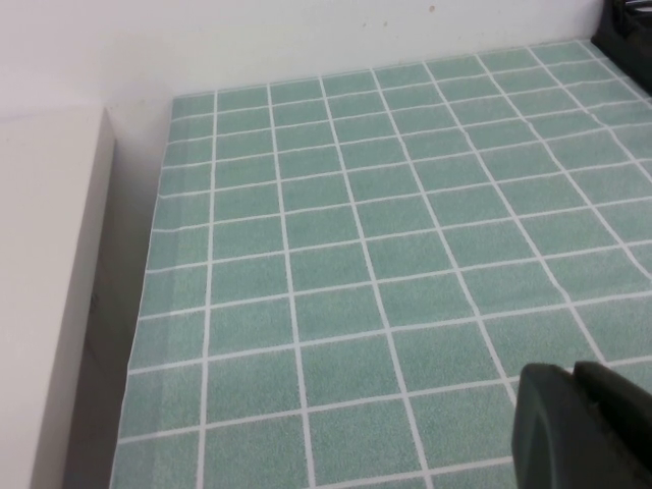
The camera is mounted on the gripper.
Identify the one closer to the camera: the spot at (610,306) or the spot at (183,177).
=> the spot at (610,306)
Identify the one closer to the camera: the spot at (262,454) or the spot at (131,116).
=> the spot at (262,454)
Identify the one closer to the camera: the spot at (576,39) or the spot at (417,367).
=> the spot at (417,367)
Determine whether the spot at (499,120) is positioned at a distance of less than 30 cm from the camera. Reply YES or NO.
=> NO
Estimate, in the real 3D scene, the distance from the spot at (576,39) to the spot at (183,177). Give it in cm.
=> approximately 38.3 cm
